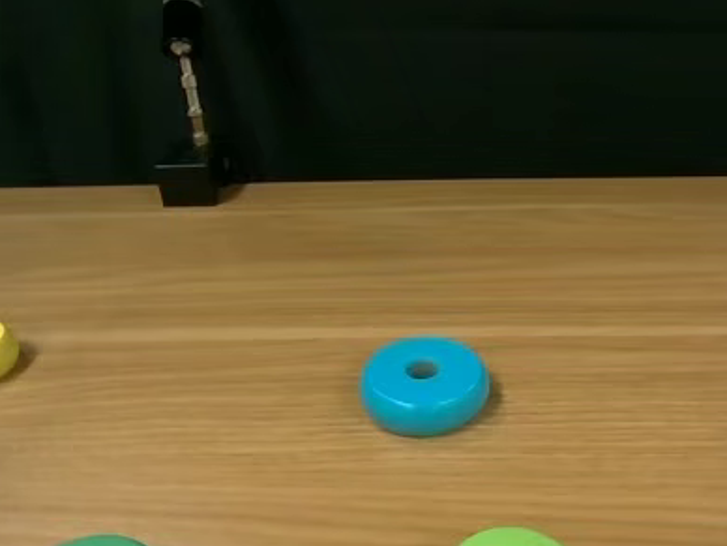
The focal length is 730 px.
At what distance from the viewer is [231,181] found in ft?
2.201

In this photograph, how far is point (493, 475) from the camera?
1.029ft

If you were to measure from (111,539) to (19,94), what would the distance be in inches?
23.03

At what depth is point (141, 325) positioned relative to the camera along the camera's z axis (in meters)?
0.450

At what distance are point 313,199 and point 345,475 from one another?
316 millimetres

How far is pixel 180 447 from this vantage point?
13.69 inches

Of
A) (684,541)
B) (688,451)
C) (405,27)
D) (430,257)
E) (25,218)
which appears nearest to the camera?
(684,541)

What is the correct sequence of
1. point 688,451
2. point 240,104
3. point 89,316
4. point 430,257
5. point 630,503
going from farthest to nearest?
point 240,104 → point 430,257 → point 89,316 → point 688,451 → point 630,503

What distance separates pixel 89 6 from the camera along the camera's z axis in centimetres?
69.1

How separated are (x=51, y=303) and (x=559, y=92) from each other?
45.9cm

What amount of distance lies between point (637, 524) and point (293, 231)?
0.341 meters

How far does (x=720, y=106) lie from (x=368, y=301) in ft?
1.343

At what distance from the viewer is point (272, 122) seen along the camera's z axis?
723 millimetres

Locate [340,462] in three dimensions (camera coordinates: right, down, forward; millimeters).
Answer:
(-11, 87, 330)

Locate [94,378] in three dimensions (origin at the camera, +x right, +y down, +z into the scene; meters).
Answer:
(-0.146, 0.058, 0.405)

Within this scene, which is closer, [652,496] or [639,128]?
[652,496]

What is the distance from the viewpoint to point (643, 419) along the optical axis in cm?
33.7

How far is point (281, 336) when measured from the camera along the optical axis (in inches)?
16.74

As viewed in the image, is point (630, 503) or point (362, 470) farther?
point (362, 470)

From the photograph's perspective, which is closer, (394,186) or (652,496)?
(652,496)

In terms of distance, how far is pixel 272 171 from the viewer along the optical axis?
745mm

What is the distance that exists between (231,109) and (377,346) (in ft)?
1.288

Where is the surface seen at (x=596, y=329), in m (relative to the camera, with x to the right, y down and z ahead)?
(0.134, 0.032, 0.407)
